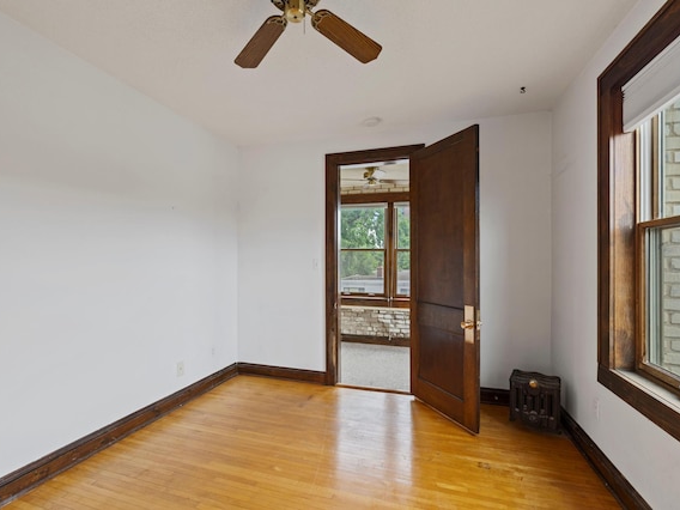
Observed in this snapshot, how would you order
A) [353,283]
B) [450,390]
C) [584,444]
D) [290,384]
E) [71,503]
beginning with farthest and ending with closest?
[353,283] > [290,384] > [450,390] > [584,444] > [71,503]

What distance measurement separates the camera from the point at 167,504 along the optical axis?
5.80ft

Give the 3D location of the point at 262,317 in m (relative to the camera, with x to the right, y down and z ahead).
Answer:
(-0.88, 0.71, 3.79)

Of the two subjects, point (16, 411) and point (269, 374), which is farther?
point (269, 374)

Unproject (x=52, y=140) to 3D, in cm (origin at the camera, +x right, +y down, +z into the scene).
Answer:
(-174, -69, 198)

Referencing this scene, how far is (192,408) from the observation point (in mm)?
2909

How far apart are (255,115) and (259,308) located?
202cm

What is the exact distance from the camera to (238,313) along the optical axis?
3854 mm

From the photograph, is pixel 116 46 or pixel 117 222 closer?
pixel 116 46

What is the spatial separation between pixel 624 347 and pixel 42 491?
11.1 feet

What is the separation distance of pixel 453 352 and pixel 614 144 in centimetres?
174

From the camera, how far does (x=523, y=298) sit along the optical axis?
309cm

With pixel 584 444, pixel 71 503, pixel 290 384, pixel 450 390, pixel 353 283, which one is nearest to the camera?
pixel 71 503

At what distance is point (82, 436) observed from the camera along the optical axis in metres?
2.13

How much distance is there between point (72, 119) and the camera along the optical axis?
2.09 meters

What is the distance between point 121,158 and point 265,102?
117 cm

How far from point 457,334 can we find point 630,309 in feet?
3.55

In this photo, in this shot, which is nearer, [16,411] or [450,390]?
[16,411]

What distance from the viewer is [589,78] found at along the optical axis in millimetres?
2257

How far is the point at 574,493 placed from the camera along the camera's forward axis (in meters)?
1.92

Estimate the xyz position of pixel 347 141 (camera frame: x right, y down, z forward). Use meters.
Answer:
(0.08, -1.18, 3.55)

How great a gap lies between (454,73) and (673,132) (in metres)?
1.24

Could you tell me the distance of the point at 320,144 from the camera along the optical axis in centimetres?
363
